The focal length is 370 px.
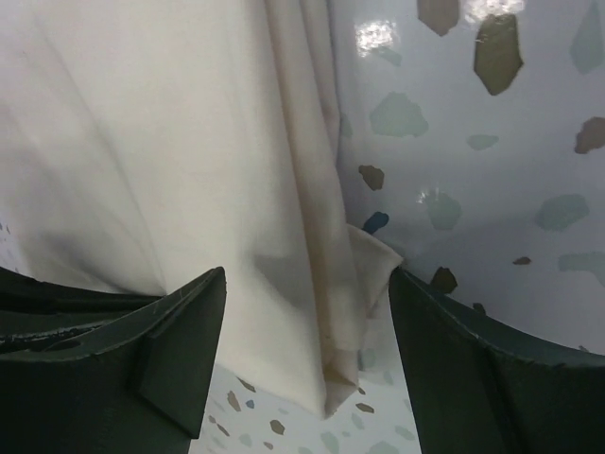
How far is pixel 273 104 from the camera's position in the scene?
119mm

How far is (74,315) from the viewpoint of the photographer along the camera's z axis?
0.20 meters

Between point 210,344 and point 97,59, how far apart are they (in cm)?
13.0

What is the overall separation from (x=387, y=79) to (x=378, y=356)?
0.398 feet

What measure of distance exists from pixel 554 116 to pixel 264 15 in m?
0.09

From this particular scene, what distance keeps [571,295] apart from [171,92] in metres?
0.16

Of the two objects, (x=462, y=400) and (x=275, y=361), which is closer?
(x=462, y=400)

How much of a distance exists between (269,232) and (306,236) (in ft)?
0.05

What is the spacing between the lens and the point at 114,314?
0.685 ft

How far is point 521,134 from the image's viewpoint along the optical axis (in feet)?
0.35

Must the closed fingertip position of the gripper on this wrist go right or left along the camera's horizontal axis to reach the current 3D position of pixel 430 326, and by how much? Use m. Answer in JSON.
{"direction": "right", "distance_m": 0.034}

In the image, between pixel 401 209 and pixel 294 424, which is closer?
pixel 401 209

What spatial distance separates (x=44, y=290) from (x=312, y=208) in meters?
0.17

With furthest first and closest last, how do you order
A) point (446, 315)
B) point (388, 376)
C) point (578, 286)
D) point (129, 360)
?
point (388, 376), point (578, 286), point (446, 315), point (129, 360)

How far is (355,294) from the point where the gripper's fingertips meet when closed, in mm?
22

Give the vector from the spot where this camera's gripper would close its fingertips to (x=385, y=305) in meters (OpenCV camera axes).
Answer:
(0.034, 0.014, 0.011)

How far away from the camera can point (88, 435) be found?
6.2cm

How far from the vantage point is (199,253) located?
0.17m

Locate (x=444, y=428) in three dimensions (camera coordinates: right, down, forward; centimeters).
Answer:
(3.3, 4.8, 9.0)

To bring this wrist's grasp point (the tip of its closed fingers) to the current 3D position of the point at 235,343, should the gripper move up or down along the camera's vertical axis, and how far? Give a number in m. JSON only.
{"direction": "down", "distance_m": 0.037}

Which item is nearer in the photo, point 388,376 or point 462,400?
point 462,400

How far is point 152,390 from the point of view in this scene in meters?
0.08

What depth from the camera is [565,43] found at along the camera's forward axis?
0.309ft

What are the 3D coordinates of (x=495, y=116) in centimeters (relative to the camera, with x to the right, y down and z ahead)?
(5.5, -3.4, 10.9)

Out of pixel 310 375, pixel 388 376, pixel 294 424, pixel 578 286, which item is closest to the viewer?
pixel 578 286

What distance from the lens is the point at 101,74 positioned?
159 mm

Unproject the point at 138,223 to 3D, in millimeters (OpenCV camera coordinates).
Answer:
(-94, -5, 204)
